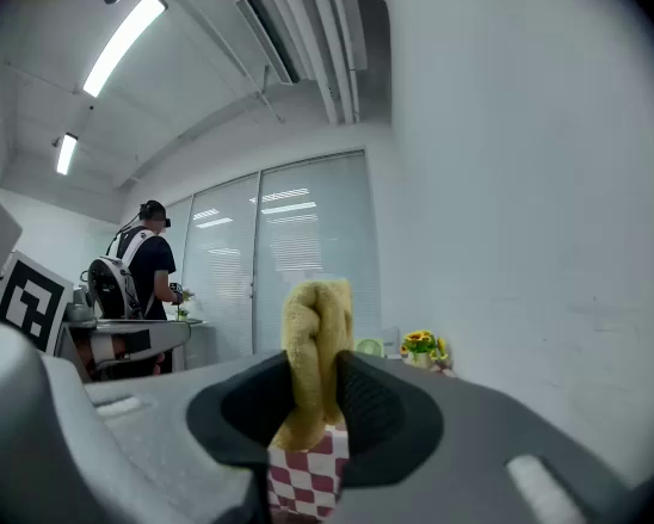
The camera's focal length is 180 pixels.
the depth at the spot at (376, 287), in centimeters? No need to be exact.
131 centimeters
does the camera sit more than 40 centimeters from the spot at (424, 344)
yes
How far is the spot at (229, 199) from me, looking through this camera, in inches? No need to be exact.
70 inches
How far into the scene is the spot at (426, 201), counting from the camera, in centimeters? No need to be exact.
92 centimeters
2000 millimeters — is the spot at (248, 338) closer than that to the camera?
yes
